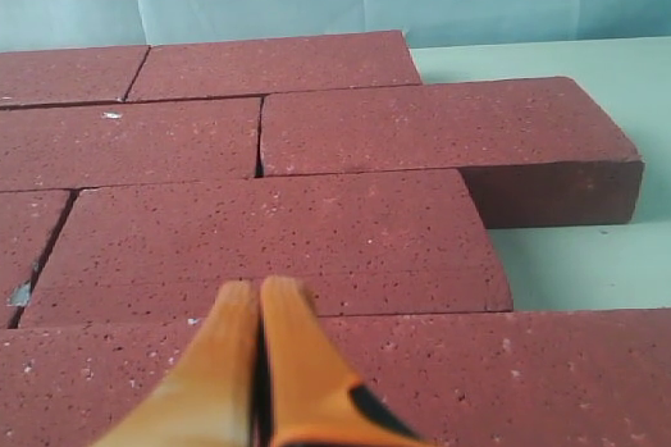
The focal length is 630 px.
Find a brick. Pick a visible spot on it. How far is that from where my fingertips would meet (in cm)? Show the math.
Where the fingertips would meet: at (262, 326), depth ≈ 12.0 cm
Brick: at (542, 159), depth ≈ 39.5 cm
Forward = object depth - fingertip depth = 39.5 - 12.0 = 27.5 cm
Right of the fingertips ≈ 17.2 cm
Down from the fingertips ≈ -3.1 cm
Distance = √(forward² + right² + down²) = √(27.5² + 17.2² + (-3.1)²) = 32.6 cm
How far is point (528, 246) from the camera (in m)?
0.403
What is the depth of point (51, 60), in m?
0.595
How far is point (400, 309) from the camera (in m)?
0.298
